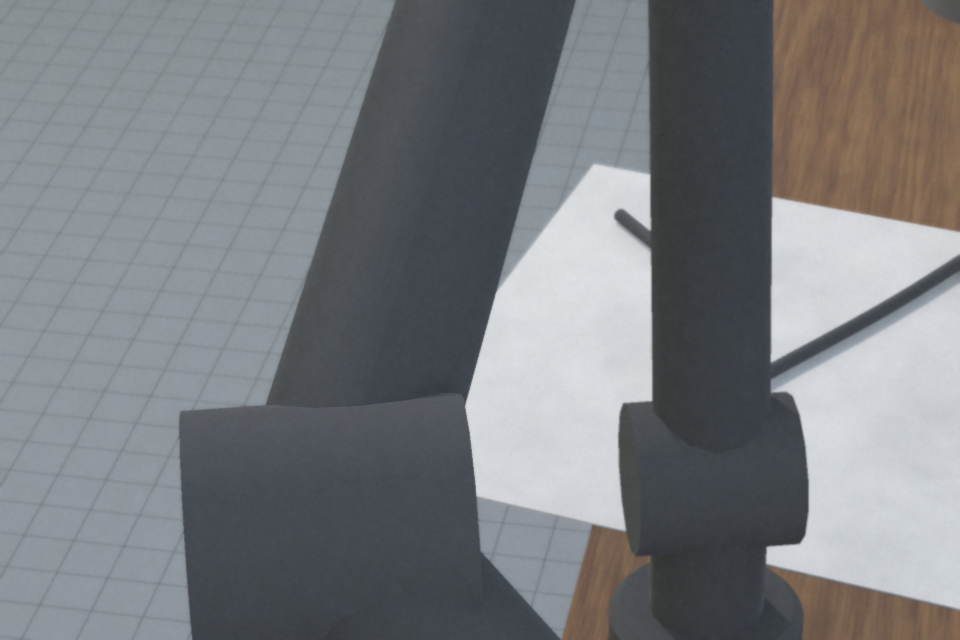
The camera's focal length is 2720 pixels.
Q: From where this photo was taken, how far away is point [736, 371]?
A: I'd say 964 millimetres.
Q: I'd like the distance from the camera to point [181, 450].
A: It's roughly 570 millimetres from the lens.
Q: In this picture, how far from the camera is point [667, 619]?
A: That's 1019 millimetres.
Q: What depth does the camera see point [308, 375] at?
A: Around 592 millimetres.
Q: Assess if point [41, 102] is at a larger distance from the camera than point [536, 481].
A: Yep.
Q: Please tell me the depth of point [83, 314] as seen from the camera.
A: I'd estimate 2821 millimetres.
